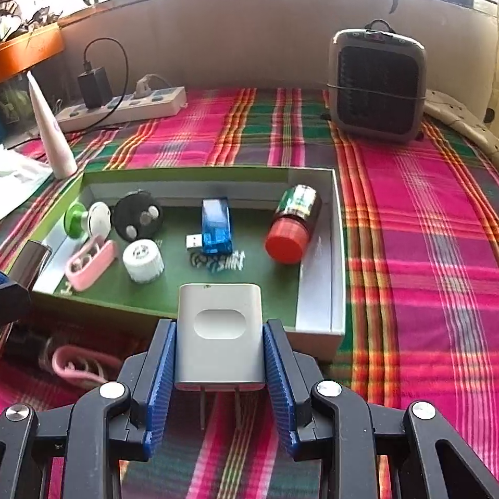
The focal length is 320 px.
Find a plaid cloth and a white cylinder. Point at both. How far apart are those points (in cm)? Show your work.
Plaid cloth: pixel (452, 263), depth ≈ 20.3 cm
White cylinder: pixel (143, 261), depth ≈ 22.2 cm
Offset in the image plane ≈ 23.7 cm
Depth offset = 22.2 - 20.3 = 1.9 cm
Straight-line distance = sqrt(offset in the image plane^2 + depth offset^2) = sqrt(23.7^2 + 1.9^2) = 23.8 cm
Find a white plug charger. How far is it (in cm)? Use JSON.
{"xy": [219, 331], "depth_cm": 11.3}
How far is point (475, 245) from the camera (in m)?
0.21
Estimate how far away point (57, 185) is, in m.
0.37
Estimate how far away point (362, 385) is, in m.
0.16
